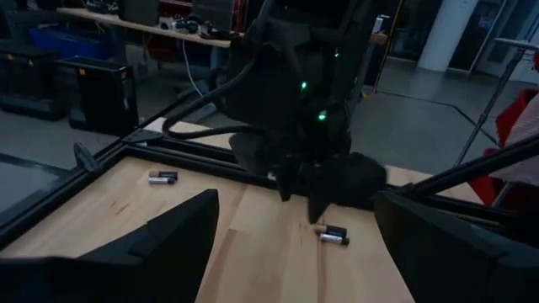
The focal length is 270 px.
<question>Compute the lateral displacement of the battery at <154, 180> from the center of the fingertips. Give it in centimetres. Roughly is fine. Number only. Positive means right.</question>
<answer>-21</answer>
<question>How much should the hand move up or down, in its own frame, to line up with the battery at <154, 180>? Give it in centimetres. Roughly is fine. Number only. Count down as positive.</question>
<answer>15</answer>
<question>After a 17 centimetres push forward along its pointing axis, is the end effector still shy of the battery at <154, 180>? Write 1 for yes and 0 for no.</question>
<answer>1</answer>
